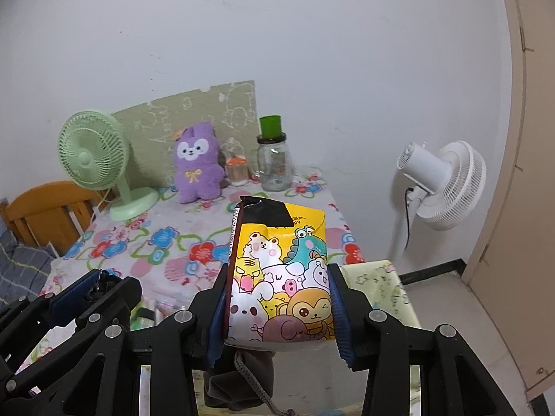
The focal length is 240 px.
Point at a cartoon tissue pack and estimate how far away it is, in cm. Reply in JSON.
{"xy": [278, 303], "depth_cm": 9.2}
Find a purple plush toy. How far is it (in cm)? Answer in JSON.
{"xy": [200, 175], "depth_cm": 58.7}
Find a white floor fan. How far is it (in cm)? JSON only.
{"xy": [449, 180], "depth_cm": 55.3}
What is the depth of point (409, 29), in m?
0.505
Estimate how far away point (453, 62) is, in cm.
55.0
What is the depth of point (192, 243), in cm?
46.2
